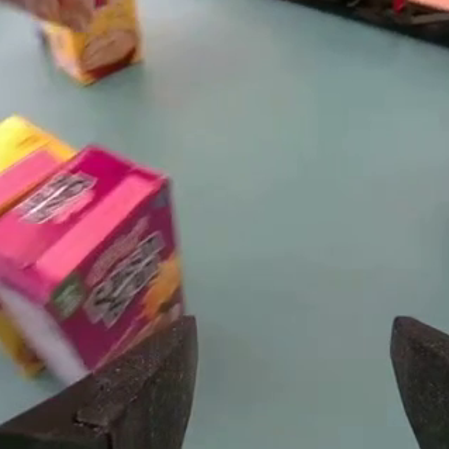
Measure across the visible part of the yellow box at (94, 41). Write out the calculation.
True size: about 8.3 cm
Endpoints: (54, 57), (138, 24)
Size in pixels = sqrt((138 - 54)^2 + (57 - 24)^2) = 90 px
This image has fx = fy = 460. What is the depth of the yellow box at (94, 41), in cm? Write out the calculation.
Distance from the camera = focal length * true size / size in pixels = 460 * 8.3 / 90 = 42.4 cm
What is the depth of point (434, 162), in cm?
39.1
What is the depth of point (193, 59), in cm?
45.9
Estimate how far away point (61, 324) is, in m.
0.170
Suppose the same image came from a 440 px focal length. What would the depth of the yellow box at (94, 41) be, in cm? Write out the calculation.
Distance from the camera = focal length * true size / size in pixels = 440 * 8.3 / 90 = 40.6 cm
